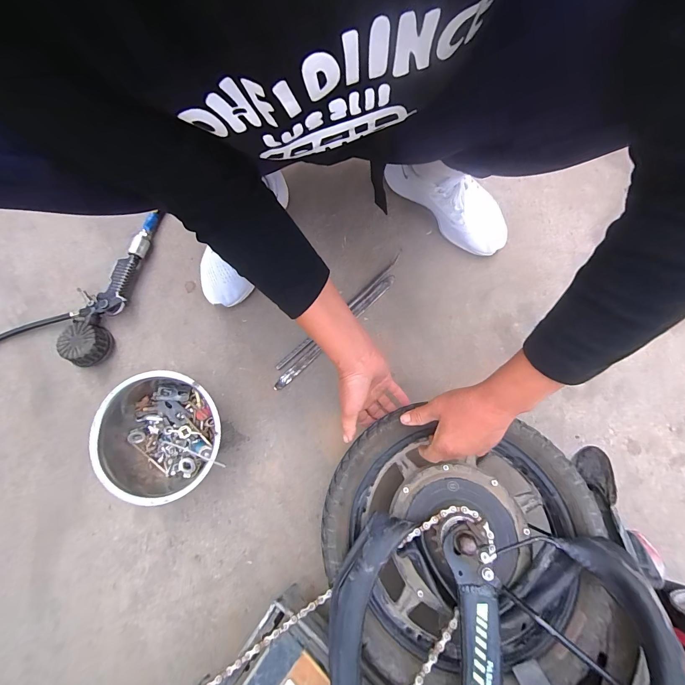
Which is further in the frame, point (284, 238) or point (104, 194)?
point (284, 238)

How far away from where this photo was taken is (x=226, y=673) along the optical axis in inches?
14.54

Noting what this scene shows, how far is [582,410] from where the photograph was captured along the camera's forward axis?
576mm

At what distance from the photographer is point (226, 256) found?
37.1cm

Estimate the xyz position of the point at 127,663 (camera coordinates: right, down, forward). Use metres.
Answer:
(-0.311, 0.466, 0.477)

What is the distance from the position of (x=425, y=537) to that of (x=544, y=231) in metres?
0.575

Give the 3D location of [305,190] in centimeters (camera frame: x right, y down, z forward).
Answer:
(-7.1, -29.5, 64.0)

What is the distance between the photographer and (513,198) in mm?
632

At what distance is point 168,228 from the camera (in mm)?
603

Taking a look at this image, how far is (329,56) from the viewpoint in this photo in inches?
7.14

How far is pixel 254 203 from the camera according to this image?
0.359 meters

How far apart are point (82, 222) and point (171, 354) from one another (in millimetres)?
314

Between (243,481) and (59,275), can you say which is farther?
(59,275)

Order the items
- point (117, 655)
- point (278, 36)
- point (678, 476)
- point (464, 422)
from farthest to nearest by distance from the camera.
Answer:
1. point (678, 476)
2. point (117, 655)
3. point (464, 422)
4. point (278, 36)

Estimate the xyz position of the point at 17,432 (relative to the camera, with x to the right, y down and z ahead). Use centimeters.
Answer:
(-53.9, 15.0, 54.6)

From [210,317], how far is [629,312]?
57.1cm

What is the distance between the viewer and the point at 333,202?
2.106 ft

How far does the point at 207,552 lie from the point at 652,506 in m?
0.732

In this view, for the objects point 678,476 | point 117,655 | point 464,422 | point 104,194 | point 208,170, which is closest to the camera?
point 104,194

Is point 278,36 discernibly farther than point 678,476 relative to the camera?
No

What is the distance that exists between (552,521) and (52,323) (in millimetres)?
821

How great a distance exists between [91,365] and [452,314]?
0.638 metres

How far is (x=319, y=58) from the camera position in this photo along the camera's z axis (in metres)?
0.180
